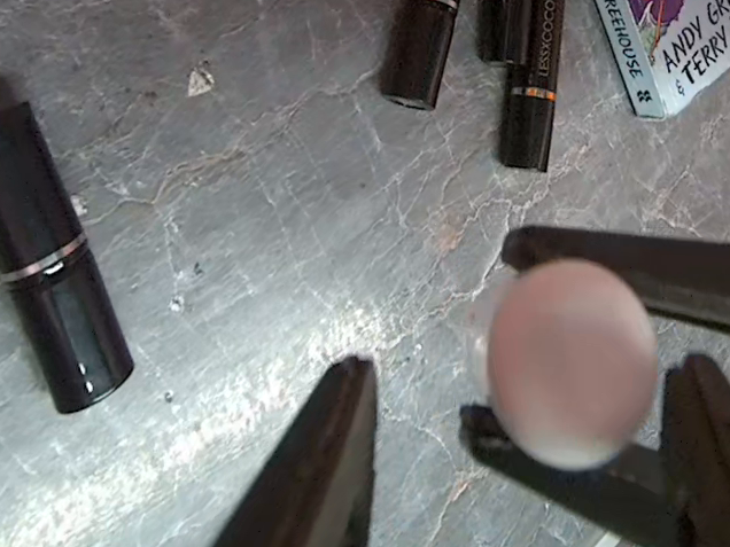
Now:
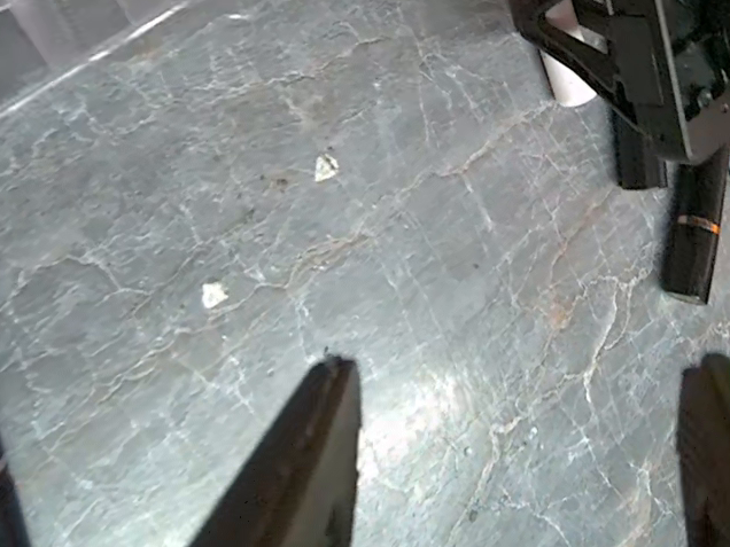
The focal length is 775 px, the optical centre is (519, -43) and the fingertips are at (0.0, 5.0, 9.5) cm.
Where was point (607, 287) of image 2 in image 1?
[500, 209]
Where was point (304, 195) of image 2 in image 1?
[176, 109]
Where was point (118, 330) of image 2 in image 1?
out of view
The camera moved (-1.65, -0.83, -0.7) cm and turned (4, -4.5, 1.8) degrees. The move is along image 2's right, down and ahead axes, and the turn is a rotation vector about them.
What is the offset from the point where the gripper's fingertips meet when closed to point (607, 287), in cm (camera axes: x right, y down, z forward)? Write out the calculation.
In image 1: (500, 209)
Lens distortion: small
Without the rotation = (500, 209) rotated by (-4, 4.5, -1.8) degrees = (570, 270)
Shift in x = 570 - 607 = -37 px
Pixels from centre = 570 - 519 = 51 px
Depth = (focal length * move right - pixels from centre * move ahead) / shift = (775 * (-1.65) - 51 * (-0.7)) / (-37) = (-1278.75 - (-35.7)) / (-37) = -1243.05 / (-37) = 33.6 cm
Right of the camera ~ 3.8 cm
Down from the camera ~ 13.4 cm
Offset = (right, down, depth) - fingertips = (3.8, 13.4, 33.6) - (0.0, 5.0, 9.5) = (3.8, 8.4, 24.1) cm
Would the fingertips close on that exact spot? no
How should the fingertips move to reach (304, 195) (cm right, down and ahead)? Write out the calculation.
In image 1: (176, 109)
Lens distortion: small
Without the rotation = (176, 109) rotated by (-4, 4.5, -1.8) degrees = (247, 170)
Shift in x = 247 - 304 = -57 px
Pixels from centre = 247 - 519 = -272 px
Depth = (focal length * move right - pixels from centre * move ahead) / shift = (775 * (-1.65) - (-272) * (-0.7)) / (-57) = (-1278.75 - 190.4) / (-57) = -1469.15 / (-57) = 25.8 cm
Right of the camera ~ -7.2 cm
Down from the camera ~ 7.4 cm
Offset = (right, down, depth) - fingertips = (-7.2, 7.4, 25.8) - (0.0, 5.0, 9.5) = (-7.2, 2.4, 16.3) cm
Would the fingertips close on that exact spot? no
